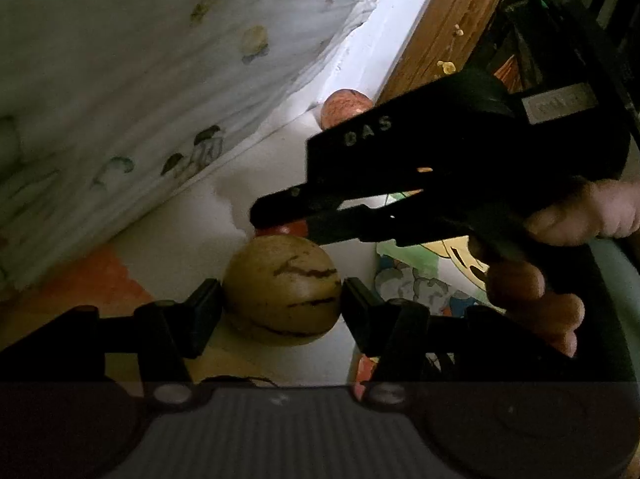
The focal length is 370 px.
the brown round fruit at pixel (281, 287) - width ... 4.7 centimetres
